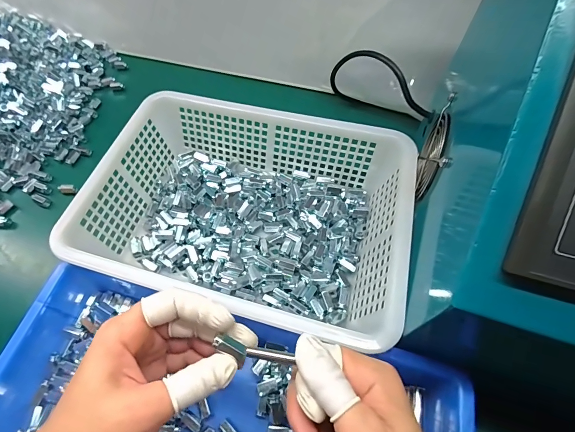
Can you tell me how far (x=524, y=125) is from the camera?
0.180 m

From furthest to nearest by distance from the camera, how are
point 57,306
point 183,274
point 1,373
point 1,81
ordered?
point 1,81, point 183,274, point 57,306, point 1,373

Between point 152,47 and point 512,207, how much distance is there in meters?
0.584

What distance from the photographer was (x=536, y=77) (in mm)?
178

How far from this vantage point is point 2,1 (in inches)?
22.24

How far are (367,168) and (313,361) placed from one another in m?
0.261

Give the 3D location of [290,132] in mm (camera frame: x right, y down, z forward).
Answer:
(1, -98, 388)

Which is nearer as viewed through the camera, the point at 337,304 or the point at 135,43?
the point at 337,304

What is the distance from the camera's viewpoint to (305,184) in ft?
1.356

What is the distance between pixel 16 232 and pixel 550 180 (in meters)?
0.513

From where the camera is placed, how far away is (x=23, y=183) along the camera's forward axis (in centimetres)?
40.8

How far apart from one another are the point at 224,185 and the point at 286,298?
0.536 ft

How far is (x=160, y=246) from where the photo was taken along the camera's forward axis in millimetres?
368

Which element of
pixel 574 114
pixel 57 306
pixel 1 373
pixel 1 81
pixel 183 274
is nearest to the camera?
pixel 574 114

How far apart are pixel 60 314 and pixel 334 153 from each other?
33.2 cm

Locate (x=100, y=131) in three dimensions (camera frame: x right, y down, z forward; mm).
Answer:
(-283, -128, 469)

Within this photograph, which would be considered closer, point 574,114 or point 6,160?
point 574,114

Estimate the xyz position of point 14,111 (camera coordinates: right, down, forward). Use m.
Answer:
(-0.417, -0.160, 0.462)

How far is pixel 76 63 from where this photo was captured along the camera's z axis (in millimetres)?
524

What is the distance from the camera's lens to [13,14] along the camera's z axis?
53.9 cm

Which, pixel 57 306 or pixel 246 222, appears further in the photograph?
pixel 246 222

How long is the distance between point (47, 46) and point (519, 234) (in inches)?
27.48

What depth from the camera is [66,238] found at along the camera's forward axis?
0.290 meters
